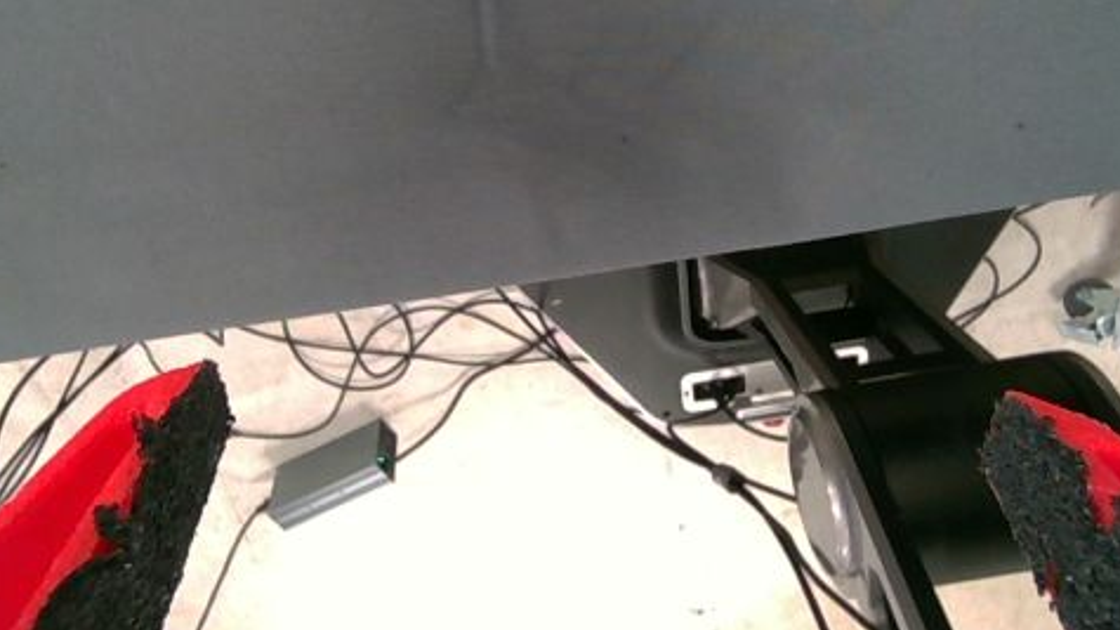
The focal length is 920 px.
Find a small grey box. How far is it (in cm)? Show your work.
Position in the image: (331, 475)
Opposite edges: (266, 505), (394, 445)
Size in the image = sqrt((394 - 266)^2 + (505 - 445)^2) = 141 px
Actual size: about 22.9 cm
Distance from the camera = focal length * actual size / size in the image = 920 * 22.9 / 141 = 149.4 cm
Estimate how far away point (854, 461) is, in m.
0.509
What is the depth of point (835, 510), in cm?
52.2
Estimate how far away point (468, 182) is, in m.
0.240
